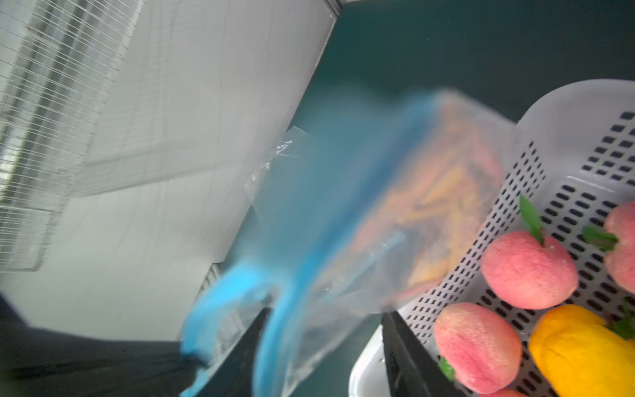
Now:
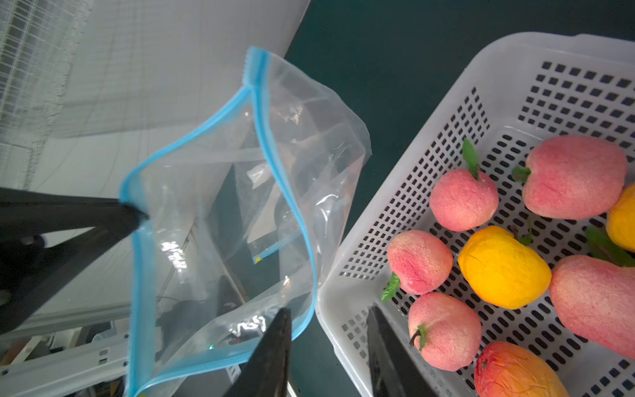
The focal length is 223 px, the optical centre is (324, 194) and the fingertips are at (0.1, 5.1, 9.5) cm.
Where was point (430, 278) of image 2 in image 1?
[498, 376]
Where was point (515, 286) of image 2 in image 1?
out of view
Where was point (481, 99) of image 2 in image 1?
[538, 151]
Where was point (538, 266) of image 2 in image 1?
out of view
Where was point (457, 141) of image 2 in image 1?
[510, 197]
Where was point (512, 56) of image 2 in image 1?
[581, 106]
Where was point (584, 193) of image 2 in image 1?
out of view
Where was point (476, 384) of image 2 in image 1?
out of view
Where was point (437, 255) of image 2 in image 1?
[502, 343]
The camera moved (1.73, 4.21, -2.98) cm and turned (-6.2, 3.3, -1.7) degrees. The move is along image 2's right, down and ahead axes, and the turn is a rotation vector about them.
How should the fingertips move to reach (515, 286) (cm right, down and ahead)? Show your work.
In image 1: out of view, so can't triangulate
Depth ≈ 20.2 cm
Right of the camera ≈ 17.2 cm
Down from the camera ≈ 7.8 cm
From the fingertips = (right, down, depth) - fingertips = (17.2, 7.8, 20.2) - (0.1, 5.1, 9.5) = (17.1, 2.7, 10.7) cm
Is that point where the fingertips would close? no
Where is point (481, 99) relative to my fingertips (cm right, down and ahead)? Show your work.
In image 1: (538, 151)
Lens distortion: small
With the camera's turn undone = (538, 151) rotated by (6.2, -3.3, 1.7) degrees = (521, 134)
Parallax in x = 521 - 481 = 40 px
Pixels from centre = 521 - 324 = 197 px
Depth = (focal length * move right - pixels from centre * move ahead) / parallax = (223 * 1.73 - 197 * (-2.98)) / 40 = (385.79 - (-587.06)) / 40 = 972.85 / 40 = 24.3 cm
Right of the camera ≈ 17.1 cm
Down from the camera ≈ -9.6 cm
From the fingertips = (right, down, depth) - fingertips = (17.1, -9.6, 24.3) - (0.1, 5.1, 9.5) = (17.0, -14.7, 14.8) cm
Is that point where the fingertips would close? no
